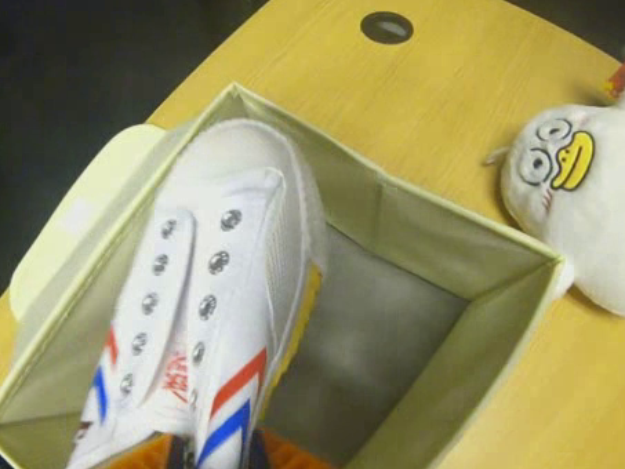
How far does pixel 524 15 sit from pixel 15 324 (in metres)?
0.71

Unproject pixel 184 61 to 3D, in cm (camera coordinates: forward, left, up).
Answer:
(89.6, 26.0, 44.0)

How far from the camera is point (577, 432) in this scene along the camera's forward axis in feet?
0.98

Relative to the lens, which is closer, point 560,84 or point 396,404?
point 396,404

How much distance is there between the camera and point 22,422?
0.678 feet

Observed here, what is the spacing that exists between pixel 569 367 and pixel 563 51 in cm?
38.5

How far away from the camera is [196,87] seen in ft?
1.51

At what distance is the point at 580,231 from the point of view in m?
0.27

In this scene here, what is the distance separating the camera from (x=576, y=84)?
40.9cm

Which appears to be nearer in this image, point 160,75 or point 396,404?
point 396,404

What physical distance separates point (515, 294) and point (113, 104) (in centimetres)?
83.9

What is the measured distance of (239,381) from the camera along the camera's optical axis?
125 millimetres

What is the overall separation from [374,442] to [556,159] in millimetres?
258

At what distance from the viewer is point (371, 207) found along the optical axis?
0.833ft

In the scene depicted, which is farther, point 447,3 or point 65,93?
point 65,93

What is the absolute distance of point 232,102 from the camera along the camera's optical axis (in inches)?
8.96

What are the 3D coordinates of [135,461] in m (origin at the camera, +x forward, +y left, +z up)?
(0.105, 0.046, -0.073)
